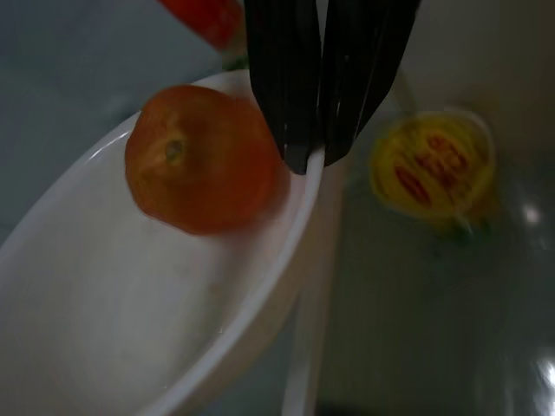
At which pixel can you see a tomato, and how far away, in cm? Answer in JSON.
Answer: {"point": [201, 159], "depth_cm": 11.8}
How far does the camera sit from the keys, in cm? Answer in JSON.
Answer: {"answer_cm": null}
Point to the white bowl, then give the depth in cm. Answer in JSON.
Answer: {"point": [130, 347], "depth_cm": 15.1}
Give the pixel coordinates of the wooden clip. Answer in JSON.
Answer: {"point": null}
